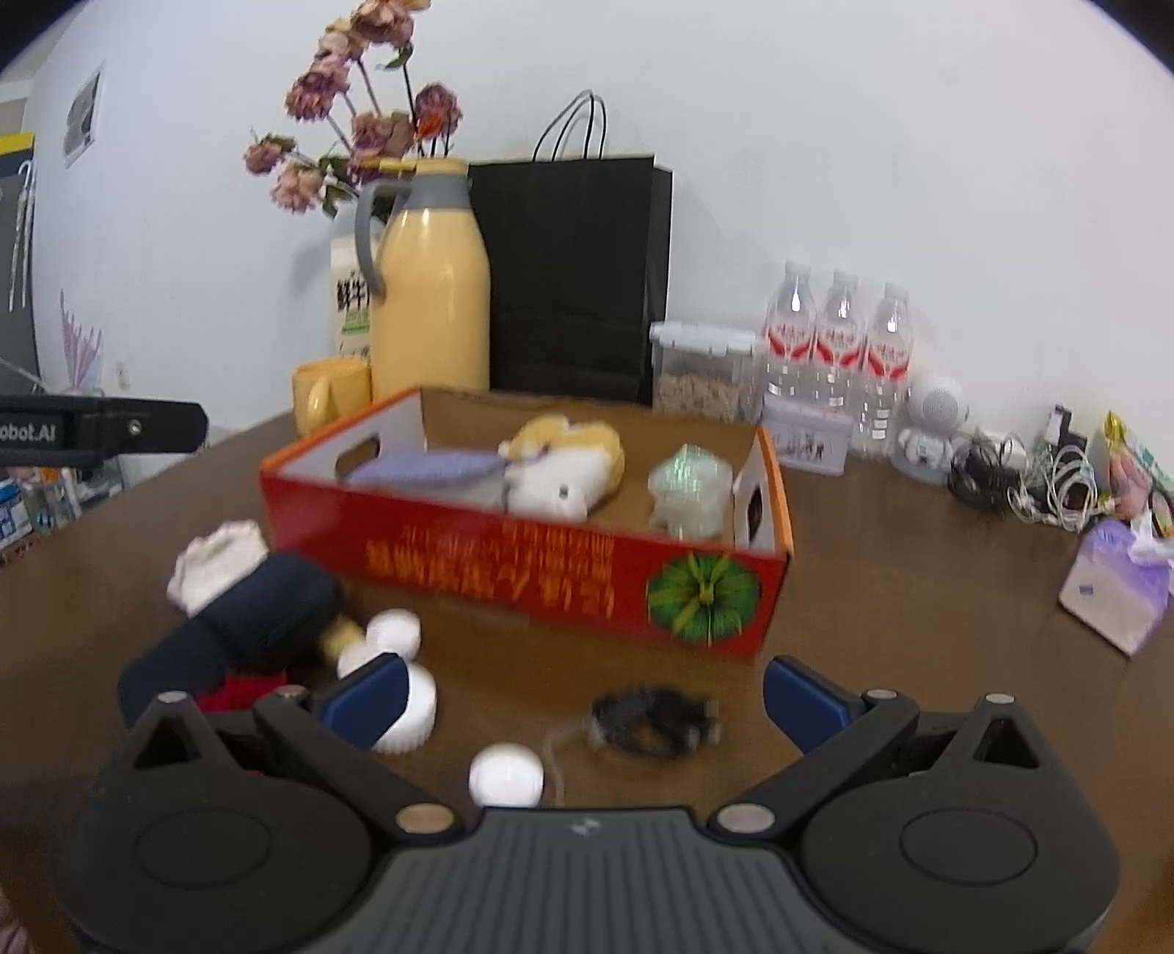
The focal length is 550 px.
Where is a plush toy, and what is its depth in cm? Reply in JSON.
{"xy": [564, 468], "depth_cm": 39.6}
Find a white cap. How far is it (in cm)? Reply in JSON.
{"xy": [503, 773], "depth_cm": 20.4}
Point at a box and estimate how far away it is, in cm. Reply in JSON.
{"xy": [613, 574], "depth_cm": 27.9}
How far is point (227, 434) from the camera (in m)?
1.074
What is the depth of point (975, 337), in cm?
53.8
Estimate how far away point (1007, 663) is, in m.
0.281
